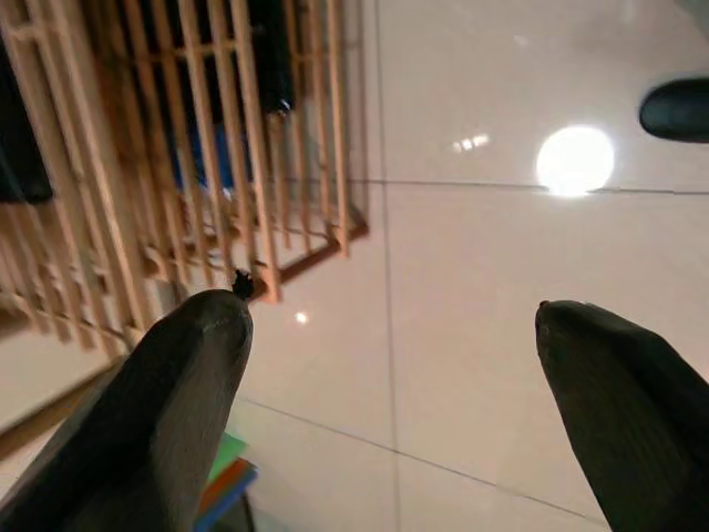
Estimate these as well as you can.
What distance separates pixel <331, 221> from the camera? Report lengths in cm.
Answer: 76.6
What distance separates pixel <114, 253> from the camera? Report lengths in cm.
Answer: 40.7
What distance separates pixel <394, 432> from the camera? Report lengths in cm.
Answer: 93.6
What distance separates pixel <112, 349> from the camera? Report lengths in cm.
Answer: 47.3
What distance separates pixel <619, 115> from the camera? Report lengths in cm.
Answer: 56.5
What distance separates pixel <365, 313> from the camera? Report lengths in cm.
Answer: 87.3
